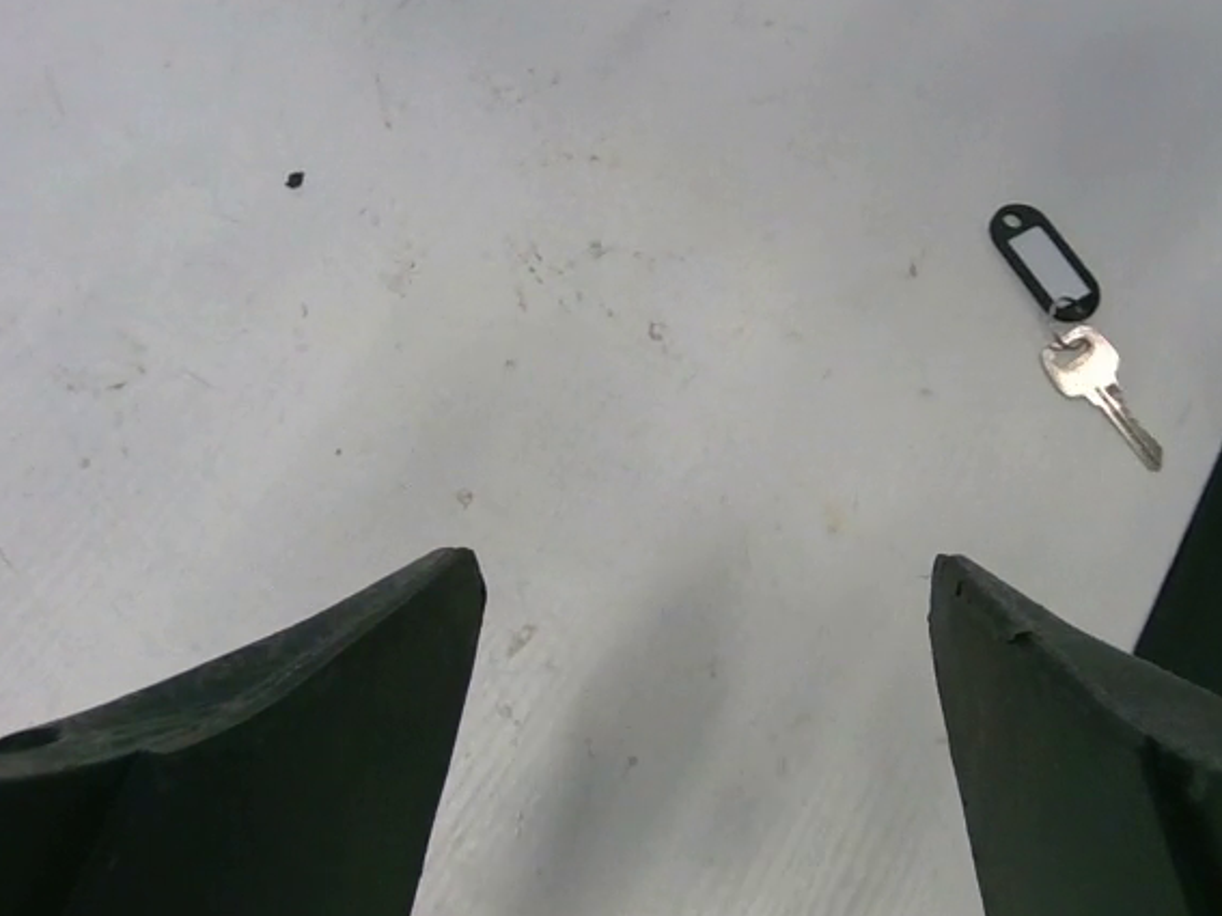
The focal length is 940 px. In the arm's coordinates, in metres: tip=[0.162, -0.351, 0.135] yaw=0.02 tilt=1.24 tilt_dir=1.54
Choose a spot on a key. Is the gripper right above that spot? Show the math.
Key: at (1078, 361)
Where the gripper would land: (656, 671)
Gap right in the image: about 0.135 m
Gap up in the image: about 0.104 m
Image right, in the arm's axes = (cos(yaw), sin(yaw)) = (cos(0.02), sin(0.02)) = (1.000, 0.020)
Image up, in the arm's axes = (-sin(yaw), cos(yaw)) = (-0.020, 1.000)
Move = gap right * image right + gap up * image up = 0.135 * (1.000, 0.020) + 0.104 * (-0.020, 1.000) = (0.133, 0.107) m
Goal = tip + move = (0.162, -0.351) + (0.133, 0.107) = (0.295, -0.244) m
Distance to move = sqrt(0.133^2 + 0.107^2) = 0.171 m
Lined up (within 0.02 m)? 0.171 >= 0.02, so no
